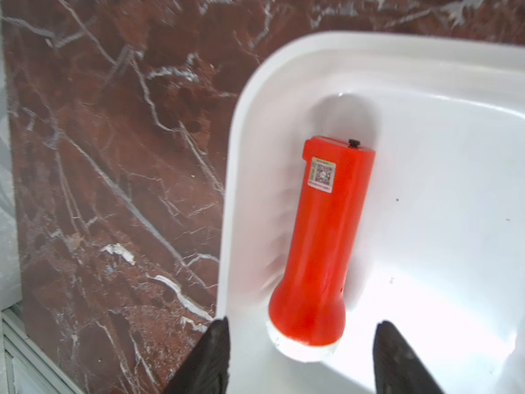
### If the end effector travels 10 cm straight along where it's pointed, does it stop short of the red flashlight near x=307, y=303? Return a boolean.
False

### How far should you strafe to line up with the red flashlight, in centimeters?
Right: 0.4 cm

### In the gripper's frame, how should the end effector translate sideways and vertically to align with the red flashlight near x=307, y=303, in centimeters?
Right: 0.4 cm, down: 5.7 cm

